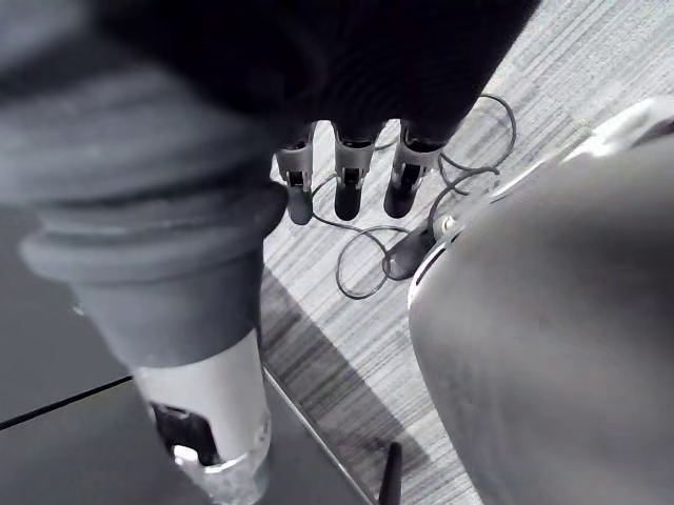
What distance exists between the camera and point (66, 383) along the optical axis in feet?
0.79

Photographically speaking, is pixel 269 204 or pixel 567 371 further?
pixel 567 371

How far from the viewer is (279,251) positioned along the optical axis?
0.63 meters

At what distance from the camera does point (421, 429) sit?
1.881 ft

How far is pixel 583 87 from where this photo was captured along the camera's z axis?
47.1 centimetres

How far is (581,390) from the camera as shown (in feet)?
0.26

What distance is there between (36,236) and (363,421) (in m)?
0.65

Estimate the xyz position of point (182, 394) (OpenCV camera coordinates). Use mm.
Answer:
(-26, 24, 56)

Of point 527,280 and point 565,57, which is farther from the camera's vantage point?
point 565,57

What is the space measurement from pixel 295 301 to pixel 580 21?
2.101 ft

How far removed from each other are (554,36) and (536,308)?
584 millimetres

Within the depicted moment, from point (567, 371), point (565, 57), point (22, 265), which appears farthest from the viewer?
point (565, 57)

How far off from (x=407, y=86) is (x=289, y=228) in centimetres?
55.2

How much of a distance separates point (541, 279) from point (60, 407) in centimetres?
31.1

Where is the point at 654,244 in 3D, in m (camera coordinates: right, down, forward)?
(0.087, -0.005, 0.084)

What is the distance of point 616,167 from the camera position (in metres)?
0.12

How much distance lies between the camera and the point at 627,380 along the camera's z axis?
7.1 cm

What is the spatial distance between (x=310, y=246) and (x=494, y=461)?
53.4cm

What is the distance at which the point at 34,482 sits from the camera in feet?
0.62

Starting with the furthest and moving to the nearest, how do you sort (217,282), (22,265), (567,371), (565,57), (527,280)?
(565,57)
(22,265)
(527,280)
(567,371)
(217,282)

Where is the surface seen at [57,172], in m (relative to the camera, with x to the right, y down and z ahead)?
(-0.033, -0.011, 0.038)

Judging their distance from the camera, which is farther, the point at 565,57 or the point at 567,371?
the point at 565,57

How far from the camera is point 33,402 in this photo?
21.7 cm
